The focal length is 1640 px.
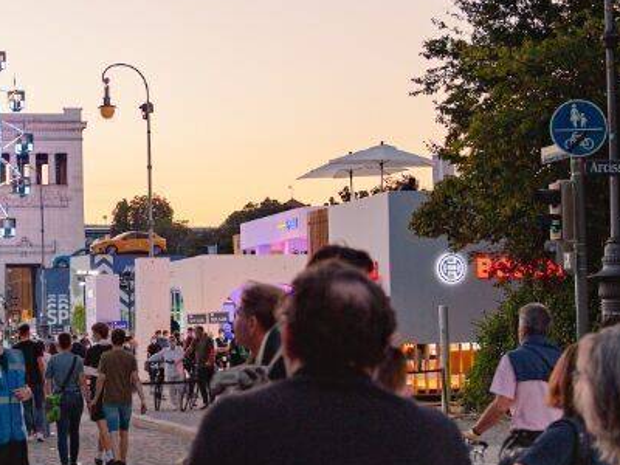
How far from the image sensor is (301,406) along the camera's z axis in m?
3.39

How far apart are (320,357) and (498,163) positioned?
2471 cm

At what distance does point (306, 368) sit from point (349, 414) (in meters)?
0.14

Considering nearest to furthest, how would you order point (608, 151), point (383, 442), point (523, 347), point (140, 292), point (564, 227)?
1. point (383, 442)
2. point (523, 347)
3. point (564, 227)
4. point (608, 151)
5. point (140, 292)

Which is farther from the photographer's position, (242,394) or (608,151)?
(608,151)

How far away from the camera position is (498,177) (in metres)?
28.1

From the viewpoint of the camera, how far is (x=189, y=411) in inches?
1420

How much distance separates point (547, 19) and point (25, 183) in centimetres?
2025

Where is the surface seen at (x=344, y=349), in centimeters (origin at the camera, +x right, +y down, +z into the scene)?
(7, 24, 346)

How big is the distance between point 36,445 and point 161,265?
1893cm

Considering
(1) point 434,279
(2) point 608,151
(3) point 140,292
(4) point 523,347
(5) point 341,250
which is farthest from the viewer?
(3) point 140,292

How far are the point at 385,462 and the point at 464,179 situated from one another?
84.4 ft

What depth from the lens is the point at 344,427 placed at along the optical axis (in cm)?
338

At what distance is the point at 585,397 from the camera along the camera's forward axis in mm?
4502

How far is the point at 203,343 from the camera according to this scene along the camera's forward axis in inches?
948

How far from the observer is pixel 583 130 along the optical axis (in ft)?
58.4

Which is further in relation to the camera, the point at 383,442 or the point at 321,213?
the point at 321,213

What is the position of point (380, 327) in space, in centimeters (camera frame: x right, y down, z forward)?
(15, 20, 355)

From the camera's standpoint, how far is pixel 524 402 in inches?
372

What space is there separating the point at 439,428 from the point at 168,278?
41850 mm

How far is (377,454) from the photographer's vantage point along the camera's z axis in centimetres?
340

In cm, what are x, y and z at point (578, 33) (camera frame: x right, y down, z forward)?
(445, -334, 2824)

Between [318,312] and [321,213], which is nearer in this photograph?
[318,312]
